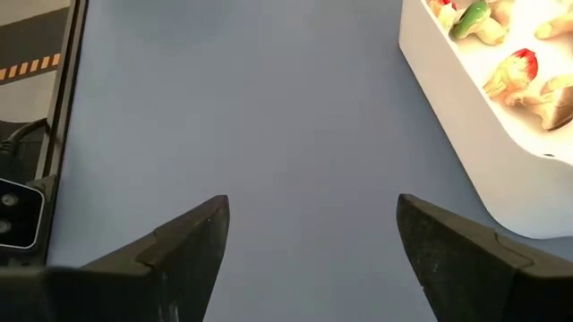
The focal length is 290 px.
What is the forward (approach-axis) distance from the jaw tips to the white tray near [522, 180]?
Estimated 0.9 in.
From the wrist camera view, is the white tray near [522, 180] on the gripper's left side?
No
